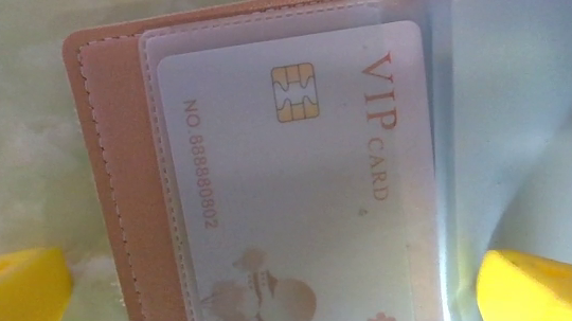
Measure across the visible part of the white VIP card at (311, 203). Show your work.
Physical size: about 5.1 cm
Endpoints: (172, 217), (403, 195)
Size in the image = sqrt((403 - 172)^2 + (217 - 195)^2) = 232 px
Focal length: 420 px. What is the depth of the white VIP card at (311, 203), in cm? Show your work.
Distance = focal length * physical size / size in the image = 420 * 5.1 / 232 = 9.2 cm
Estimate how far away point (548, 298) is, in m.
0.070
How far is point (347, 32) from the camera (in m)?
0.087
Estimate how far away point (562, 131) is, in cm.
9.3
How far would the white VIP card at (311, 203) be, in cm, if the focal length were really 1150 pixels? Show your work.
Distance = focal length * physical size / size in the image = 1150 * 5.1 / 232 = 25.3 cm
